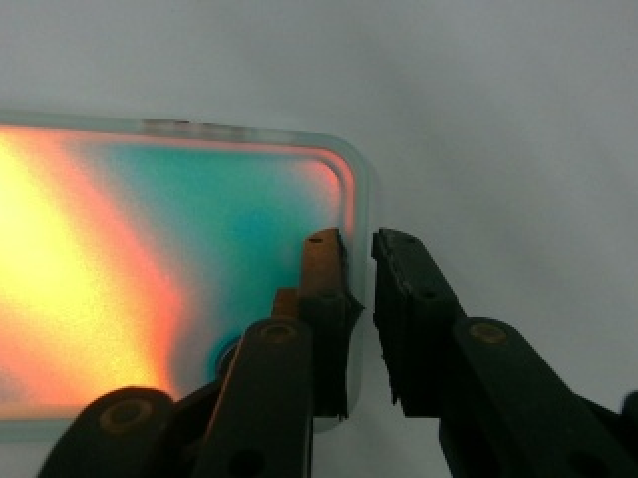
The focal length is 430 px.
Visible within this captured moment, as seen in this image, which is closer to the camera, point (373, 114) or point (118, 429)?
point (118, 429)

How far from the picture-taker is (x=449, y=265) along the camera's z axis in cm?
12.2

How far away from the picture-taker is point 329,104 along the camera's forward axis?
0.375 ft

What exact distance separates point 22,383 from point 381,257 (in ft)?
0.294

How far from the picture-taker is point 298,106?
0.370 ft

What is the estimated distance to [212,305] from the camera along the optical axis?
0.362 ft

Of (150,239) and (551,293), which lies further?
(551,293)

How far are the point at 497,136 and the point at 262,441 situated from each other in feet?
0.356

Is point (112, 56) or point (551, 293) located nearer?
point (112, 56)

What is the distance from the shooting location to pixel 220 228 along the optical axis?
11.0cm

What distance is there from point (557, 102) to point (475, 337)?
0.308 ft

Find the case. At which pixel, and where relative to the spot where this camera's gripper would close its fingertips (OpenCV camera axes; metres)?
(100, 259), offset (-0.062, -0.001, -0.007)

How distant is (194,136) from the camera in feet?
0.355

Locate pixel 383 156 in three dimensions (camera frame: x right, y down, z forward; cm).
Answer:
(1.8, -2.2, 11.7)

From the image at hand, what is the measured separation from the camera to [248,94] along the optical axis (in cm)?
11.0

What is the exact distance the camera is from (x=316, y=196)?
0.114 metres

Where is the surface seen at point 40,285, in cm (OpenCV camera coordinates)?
(-6.6, 1.1, 10.3)

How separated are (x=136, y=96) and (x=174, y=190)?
0.024m
